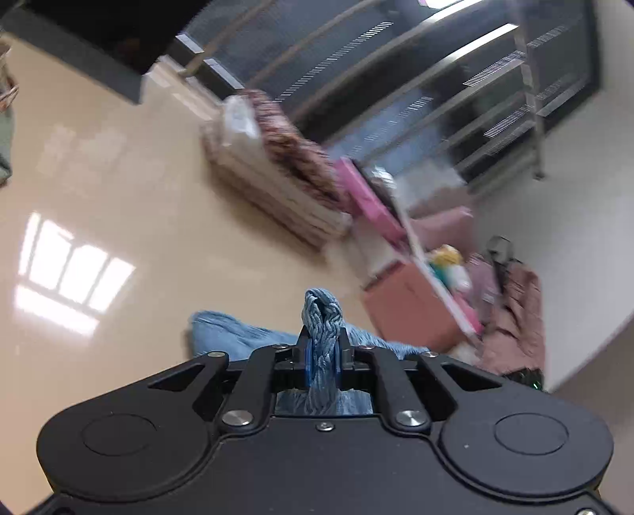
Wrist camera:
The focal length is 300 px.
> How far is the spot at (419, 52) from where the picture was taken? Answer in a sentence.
In this image, the depth of the spot at (419, 52) is roughly 24.8 in.
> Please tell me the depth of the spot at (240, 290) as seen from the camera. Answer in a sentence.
Looking through the camera, the spot at (240, 290) is about 10.2 in away.
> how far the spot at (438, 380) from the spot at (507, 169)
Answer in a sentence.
The vector from the spot at (438, 380) to the spot at (507, 169) has a length of 51.2 in.
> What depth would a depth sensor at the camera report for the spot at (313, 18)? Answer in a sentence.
From the lens, the spot at (313, 18) is about 19.1 in away.
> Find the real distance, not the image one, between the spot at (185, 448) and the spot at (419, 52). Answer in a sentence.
The straight-line distance between the spot at (185, 448) and the spot at (419, 52) is 34.9 in.
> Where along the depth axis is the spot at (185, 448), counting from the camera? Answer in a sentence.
The range from the camera to the spot at (185, 448) is 1.7 in.
